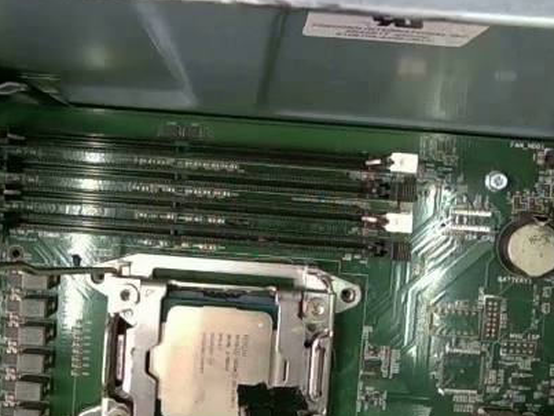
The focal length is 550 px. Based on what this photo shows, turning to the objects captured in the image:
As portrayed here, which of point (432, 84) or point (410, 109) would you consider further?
point (410, 109)

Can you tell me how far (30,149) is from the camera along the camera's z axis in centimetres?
19.6

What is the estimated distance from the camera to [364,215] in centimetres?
20.2

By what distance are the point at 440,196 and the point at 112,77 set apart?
0.13 metres

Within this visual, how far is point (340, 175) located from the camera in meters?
0.20

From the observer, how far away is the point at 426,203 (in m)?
0.21

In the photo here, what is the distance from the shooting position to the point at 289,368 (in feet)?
0.65

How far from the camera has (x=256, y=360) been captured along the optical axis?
0.20m

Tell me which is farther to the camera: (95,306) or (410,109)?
(95,306)

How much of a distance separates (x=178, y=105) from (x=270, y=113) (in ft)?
0.11

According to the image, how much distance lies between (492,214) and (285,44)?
13.2 cm

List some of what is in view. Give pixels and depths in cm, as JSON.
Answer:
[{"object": "cpu cover", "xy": [312, 329], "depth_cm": 20.3}, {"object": "green motherboard", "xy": [457, 316], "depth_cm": 21.0}]

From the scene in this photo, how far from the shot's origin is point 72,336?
0.658ft

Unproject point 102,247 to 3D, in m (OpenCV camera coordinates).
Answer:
(-0.066, 0.015, 0.200)

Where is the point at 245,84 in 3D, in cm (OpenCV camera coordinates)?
(-0.9, -3.3, 14.7)

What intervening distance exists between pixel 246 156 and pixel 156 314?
0.07 m

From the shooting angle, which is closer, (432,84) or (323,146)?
(432,84)

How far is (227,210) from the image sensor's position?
202mm
